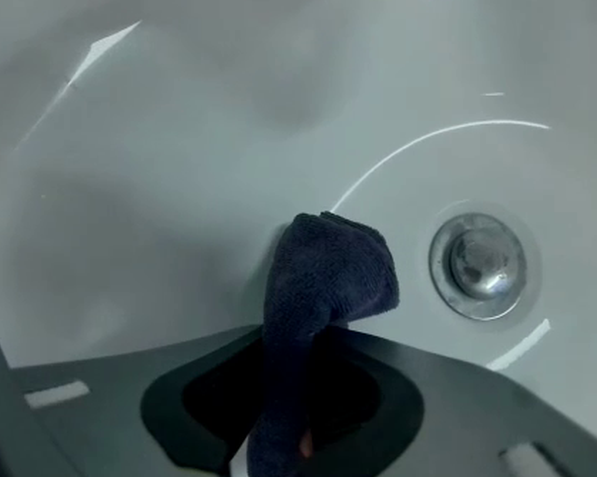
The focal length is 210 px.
Measured from the camera, point x=448, y=298 is 11.6 cm away.
The camera sees point x=466, y=331 at a depth of 10.5 cm.
The distance from the camera to point x=228, y=352 is 7.5 cm.
The camera sees point x=294, y=321 at a depth of 8.9 cm.
